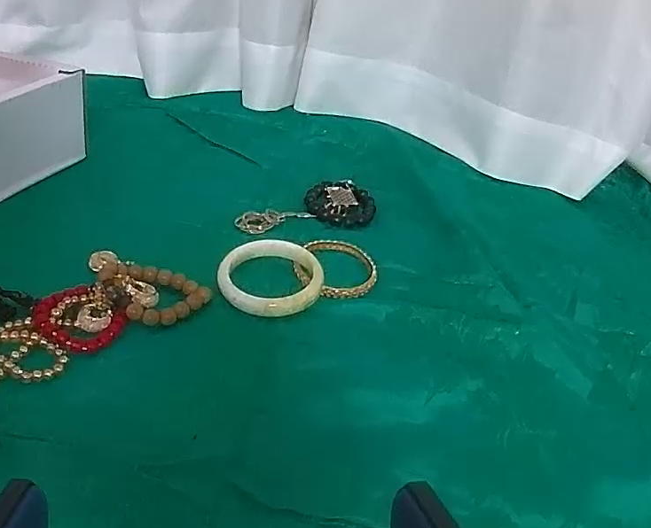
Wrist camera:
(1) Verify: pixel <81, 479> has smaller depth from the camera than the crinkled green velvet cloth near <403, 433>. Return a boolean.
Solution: True
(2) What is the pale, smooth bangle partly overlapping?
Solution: a gold-colored bangle
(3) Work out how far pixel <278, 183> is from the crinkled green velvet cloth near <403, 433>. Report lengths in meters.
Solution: 0.296 meters.
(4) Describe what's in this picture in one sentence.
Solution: Several bracelets and bangles, some beaded, lie on a green cloth in front of a white curtain, with part of a pale box at the left and two dark gripper tips at the bottom edge.
